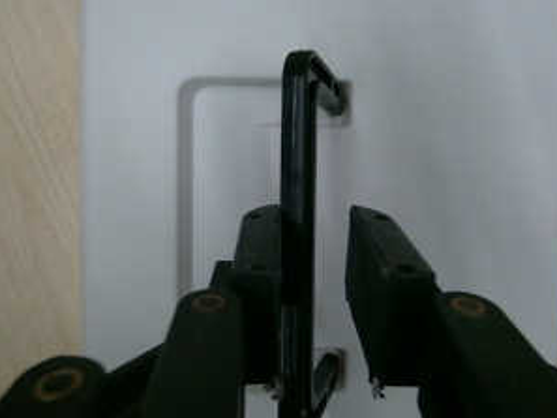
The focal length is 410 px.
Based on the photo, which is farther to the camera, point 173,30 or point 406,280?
point 173,30

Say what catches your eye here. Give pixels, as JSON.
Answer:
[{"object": "black wire handle", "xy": [297, 124]}]

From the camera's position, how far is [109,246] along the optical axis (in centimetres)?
14.3

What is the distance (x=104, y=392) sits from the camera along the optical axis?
57 mm

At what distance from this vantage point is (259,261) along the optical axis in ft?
0.25

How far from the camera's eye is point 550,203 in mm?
148

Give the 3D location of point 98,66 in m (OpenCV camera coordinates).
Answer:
(-0.061, -0.048, 0.135)

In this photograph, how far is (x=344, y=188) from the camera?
0.441 ft

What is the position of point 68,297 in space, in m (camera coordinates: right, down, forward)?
(-0.087, 0.036, 0.166)

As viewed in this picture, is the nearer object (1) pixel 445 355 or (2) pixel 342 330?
(1) pixel 445 355

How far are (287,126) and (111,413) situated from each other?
6.5cm

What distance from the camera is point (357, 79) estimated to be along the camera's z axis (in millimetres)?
137

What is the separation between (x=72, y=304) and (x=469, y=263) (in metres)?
0.15

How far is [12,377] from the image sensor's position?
16.6 centimetres

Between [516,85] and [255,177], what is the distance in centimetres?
9.8

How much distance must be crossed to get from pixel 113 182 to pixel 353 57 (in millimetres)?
93

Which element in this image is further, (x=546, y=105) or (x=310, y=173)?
(x=546, y=105)

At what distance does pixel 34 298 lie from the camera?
0.17 metres
